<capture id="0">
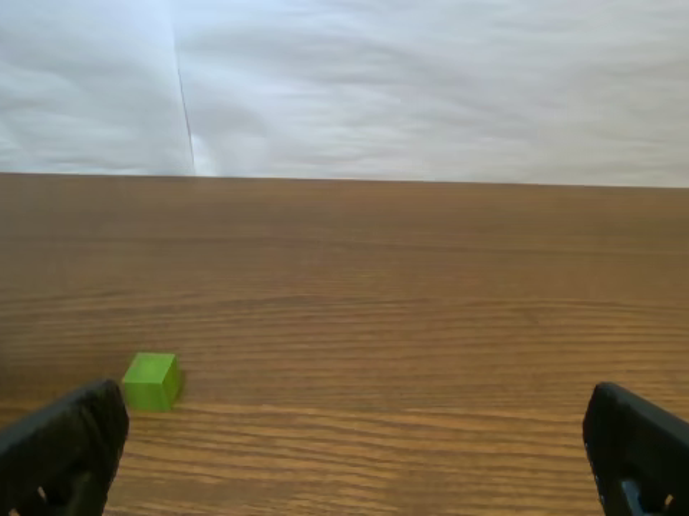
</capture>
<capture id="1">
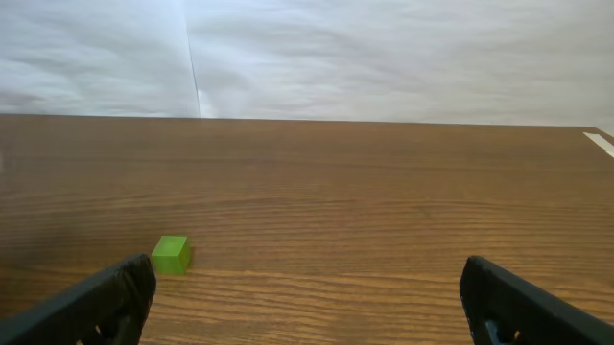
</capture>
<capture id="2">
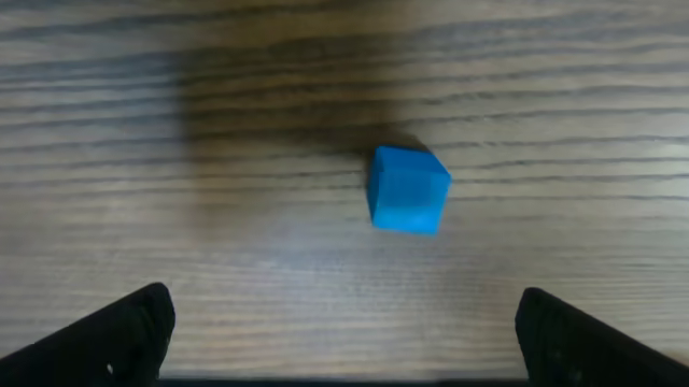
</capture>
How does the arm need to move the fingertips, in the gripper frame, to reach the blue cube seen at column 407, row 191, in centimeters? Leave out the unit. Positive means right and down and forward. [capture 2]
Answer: (+2.2, -1.5, +4.2)
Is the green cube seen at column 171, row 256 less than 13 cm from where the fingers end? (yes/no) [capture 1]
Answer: No
